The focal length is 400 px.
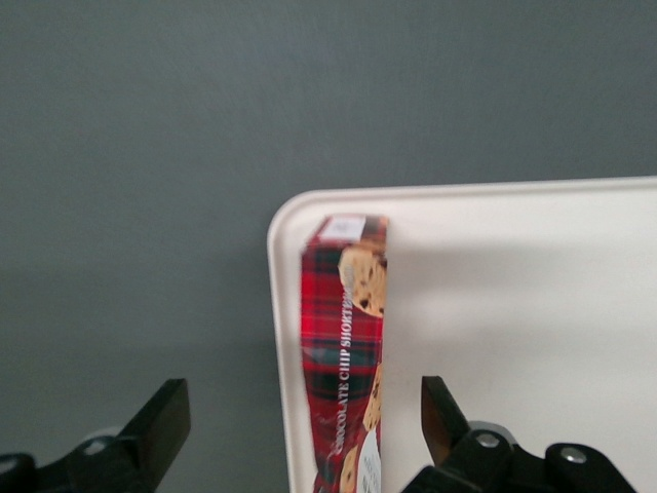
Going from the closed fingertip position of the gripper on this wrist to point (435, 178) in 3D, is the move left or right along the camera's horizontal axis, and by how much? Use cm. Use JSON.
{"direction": "right", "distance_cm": 7.1}

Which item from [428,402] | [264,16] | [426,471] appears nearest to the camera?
[426,471]

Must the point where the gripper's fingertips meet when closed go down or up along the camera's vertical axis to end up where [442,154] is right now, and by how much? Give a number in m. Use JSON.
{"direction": "up", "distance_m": 0.107}

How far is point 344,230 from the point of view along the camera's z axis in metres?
0.188

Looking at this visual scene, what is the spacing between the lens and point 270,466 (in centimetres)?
26.8

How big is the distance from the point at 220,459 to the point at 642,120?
328 millimetres

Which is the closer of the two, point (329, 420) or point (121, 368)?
point (329, 420)

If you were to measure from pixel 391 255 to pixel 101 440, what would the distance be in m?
0.161

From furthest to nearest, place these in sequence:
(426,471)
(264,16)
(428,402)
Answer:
(264,16) > (428,402) > (426,471)

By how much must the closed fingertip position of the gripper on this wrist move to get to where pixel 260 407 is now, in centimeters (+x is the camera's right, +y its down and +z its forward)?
(-3.4, 4.9, 9.5)

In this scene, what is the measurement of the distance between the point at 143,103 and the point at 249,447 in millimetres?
225

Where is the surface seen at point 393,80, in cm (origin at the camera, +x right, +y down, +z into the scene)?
(3.4, -9.4, 21.9)

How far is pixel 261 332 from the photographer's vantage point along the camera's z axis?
0.247m

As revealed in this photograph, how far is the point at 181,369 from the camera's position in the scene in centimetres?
25.6

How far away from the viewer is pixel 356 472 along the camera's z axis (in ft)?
0.567

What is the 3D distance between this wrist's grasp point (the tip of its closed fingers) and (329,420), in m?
0.021

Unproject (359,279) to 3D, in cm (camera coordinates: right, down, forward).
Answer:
(1.1, 1.1, 15.4)

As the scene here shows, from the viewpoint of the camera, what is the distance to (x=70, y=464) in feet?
0.321

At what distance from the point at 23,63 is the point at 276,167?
0.152 m

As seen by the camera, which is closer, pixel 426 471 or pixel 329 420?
pixel 426 471

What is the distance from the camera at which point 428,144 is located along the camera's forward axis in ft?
0.733

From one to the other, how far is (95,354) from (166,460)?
162 mm

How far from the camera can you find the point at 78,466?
0.317 feet

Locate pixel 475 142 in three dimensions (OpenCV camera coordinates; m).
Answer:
(0.081, -0.061, 0.222)

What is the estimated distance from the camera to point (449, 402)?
125mm
